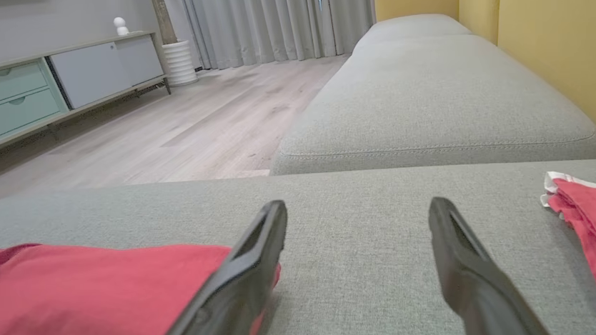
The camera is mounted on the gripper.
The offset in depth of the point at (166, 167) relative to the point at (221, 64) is -2.40 m.
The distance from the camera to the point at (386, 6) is 2.53 m.
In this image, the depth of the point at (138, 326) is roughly 0.18 m.
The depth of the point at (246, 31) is 3.77 m.
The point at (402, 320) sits 0.20 m from the camera.
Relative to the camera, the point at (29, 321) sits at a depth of 0.20 m.
